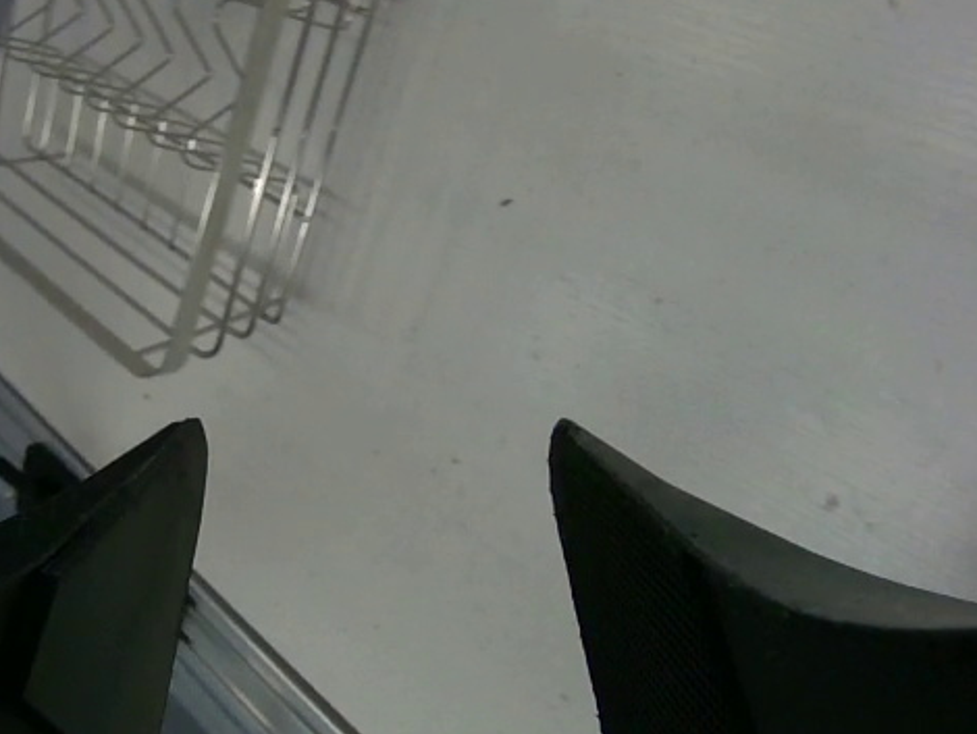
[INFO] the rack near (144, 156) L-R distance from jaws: 15.7 centimetres to the left
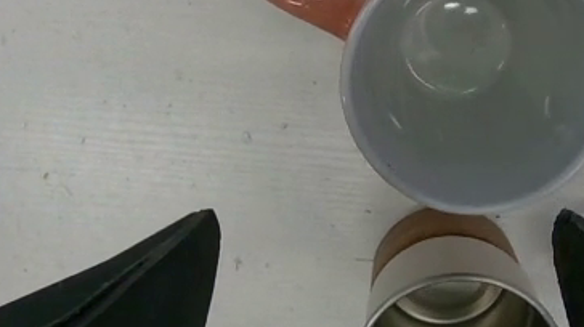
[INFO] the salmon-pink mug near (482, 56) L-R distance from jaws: 4.4 centimetres to the right
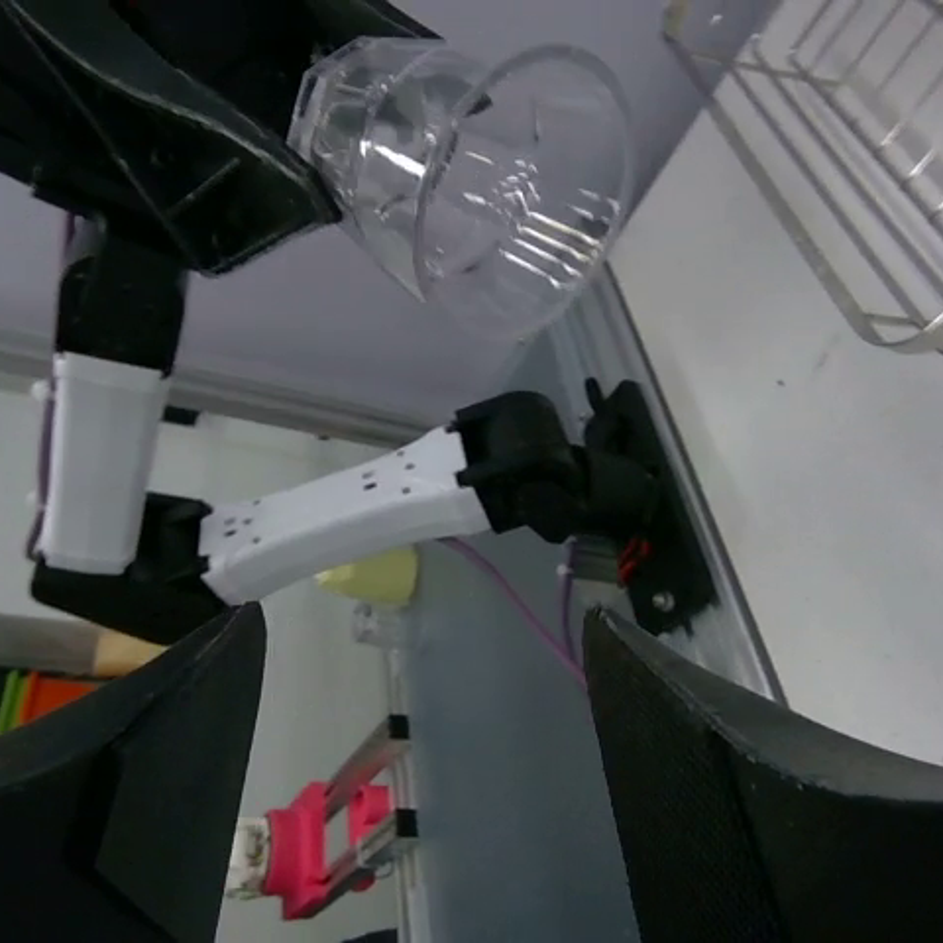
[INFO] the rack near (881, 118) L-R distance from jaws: 25.9 centimetres to the right
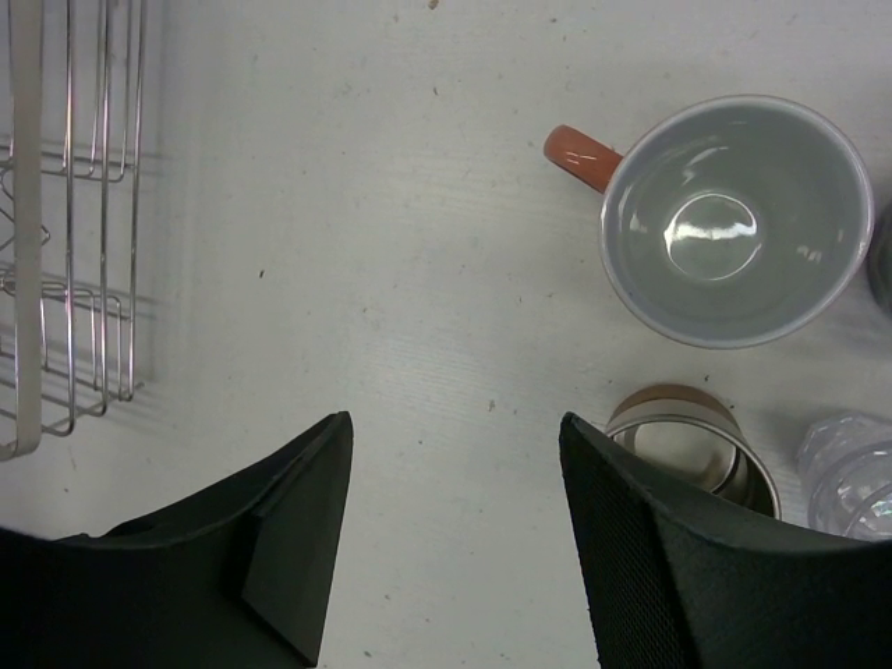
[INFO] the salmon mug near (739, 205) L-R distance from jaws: 13.8 centimetres to the right
